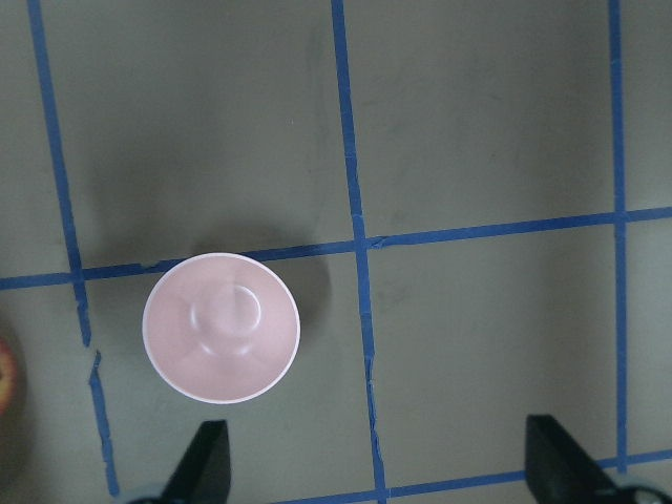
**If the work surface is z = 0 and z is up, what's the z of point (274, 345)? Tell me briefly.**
It's 2.5 centimetres up.

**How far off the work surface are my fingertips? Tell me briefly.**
I'd estimate 27.4 centimetres.

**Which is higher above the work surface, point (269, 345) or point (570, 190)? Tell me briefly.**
Point (269, 345) is higher.

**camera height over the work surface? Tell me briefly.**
It's 42.6 centimetres up.

